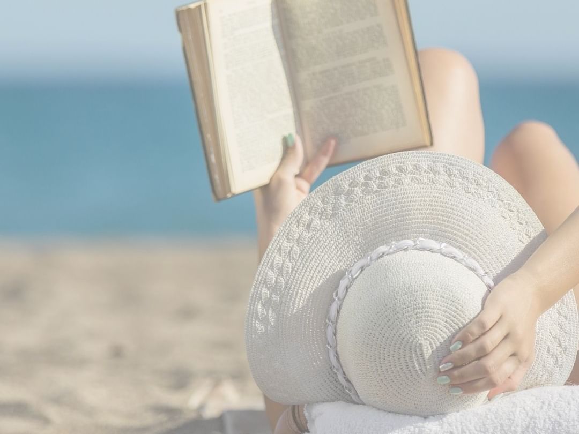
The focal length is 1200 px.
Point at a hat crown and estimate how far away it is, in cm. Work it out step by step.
Position in the image: (406, 330)
Edges: (386, 410), (426, 252)
Size in the image = sqrt((426 - 386)**2 + (410 - 252)**2) = 163 px
Physical size ~ 17.4 cm
Depth = focal length * physical size / size in the image = 1200 * 17.4 / 163 = 128.1 cm
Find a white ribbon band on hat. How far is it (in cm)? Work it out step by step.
Position in the image: (366, 263)
Edges: (327, 343), (443, 242)
Size in the image = sqrt((443 - 327)**2 + (343 - 242)**2) = 154 px
Physical size ~ 17.2 cm
Depth = focal length * physical size / size in the image = 1200 * 17.2 / 154 = 134.0 cm
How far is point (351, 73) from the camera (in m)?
1.73
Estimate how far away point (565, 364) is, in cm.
139.6
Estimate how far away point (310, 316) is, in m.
1.38
